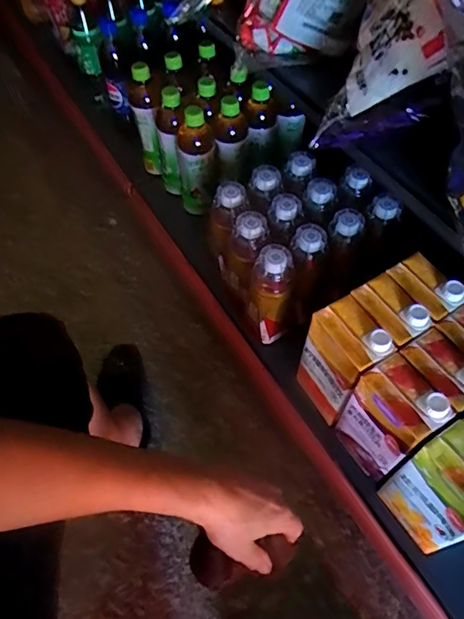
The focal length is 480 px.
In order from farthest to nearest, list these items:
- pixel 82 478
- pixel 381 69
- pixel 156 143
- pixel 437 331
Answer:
pixel 156 143
pixel 437 331
pixel 381 69
pixel 82 478

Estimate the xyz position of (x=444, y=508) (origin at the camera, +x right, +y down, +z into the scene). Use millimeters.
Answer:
(238, 223, 543)

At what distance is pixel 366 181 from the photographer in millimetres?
790

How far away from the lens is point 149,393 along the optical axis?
882mm

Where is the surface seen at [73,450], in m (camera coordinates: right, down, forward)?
(-0.118, 0.105, 0.361)

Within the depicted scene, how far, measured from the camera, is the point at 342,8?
476 millimetres

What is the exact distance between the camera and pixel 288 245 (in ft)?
2.367

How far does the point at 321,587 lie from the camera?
73.4cm

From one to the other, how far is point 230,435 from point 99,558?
280 mm

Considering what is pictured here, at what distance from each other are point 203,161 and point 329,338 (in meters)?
0.481

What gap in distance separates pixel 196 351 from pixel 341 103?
1.990ft

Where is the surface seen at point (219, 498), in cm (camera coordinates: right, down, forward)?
(-1.0, 15.4, 39.6)

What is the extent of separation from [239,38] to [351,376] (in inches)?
16.29

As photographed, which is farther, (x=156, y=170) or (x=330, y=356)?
(x=156, y=170)

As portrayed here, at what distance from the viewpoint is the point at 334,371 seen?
633 millimetres

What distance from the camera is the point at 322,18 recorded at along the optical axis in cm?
48.3

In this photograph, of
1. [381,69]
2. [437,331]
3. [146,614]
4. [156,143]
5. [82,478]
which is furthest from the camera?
[156,143]

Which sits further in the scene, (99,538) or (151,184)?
(151,184)

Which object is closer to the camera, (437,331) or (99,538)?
(437,331)

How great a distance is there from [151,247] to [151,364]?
0.312 meters

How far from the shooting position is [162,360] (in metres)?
0.959

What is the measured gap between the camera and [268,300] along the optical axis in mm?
715

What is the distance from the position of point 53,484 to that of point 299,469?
0.544 m
